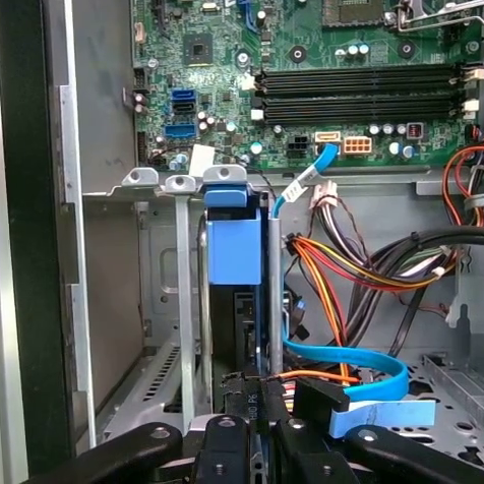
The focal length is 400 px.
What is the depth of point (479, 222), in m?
0.26
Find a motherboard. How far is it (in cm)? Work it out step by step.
Position in the image: (264, 79)
Opposite edges: (135, 83), (477, 83)
Size in the image = 477 - 135 = 342 px
True size ≈ 23.8 cm
Distance = focal length · true size / size in the image = 400 · 23.8 / 342 = 27.8 cm
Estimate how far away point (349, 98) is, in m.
0.28
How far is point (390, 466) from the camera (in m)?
0.10
